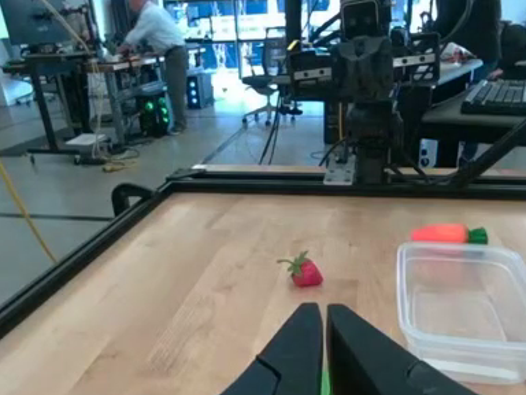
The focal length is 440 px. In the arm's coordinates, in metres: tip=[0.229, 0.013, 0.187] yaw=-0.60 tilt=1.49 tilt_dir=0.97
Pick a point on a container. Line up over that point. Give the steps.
Container: pixel (481, 329)
Going straight down, the gripper lands: below the image
Offset right in the image ~ 0.171 m
Offset up in the image ~ 0.264 m
Image right, in the arm's axes = (cos(yaw), sin(yaw)) = (cos(-0.60), sin(-0.60)) = (0.825, -0.565)
Image up, in the arm's axes = (-sin(yaw), cos(yaw)) = (0.565, 0.825)
Move = offset right * image right + offset up * image up = 0.171 * (0.825, -0.565) + 0.264 * (0.565, 0.825) = (0.290, 0.121) m
Goal = tip + move = (0.229, 0.013) + (0.290, 0.121) = (0.519, 0.134) m
Length of the move = sqrt(0.290**2 + 0.121**2) = 0.314 m
Lined up to begin with (within 0.02 m)? 0.314 >= 0.02, so no
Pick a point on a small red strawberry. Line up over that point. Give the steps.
Small red strawberry: pixel (302, 266)
Going straight down, the gripper lands: below the image
Offset right in the image ~ 0.002 m
Offset up in the image ~ 0.362 m
Image right, in the arm's axes = (cos(yaw), sin(yaw)) = (cos(-0.60), sin(-0.60)) = (0.825, -0.565)
Image up, in the arm's axes = (-sin(yaw), cos(yaw)) = (0.565, 0.825)
Move = offset right * image right + offset up * image up = 0.002 * (0.825, -0.565) + 0.362 * (0.565, 0.825) = (0.206, 0.298) m
Goal = tip + move = (0.229, 0.013) + (0.206, 0.298) = (0.435, 0.311) m
Length of the move = sqrt(0.206**2 + 0.298**2) = 0.362 m
Lined up to begin with (within 0.02 m)? 0.362 >= 0.02, so no
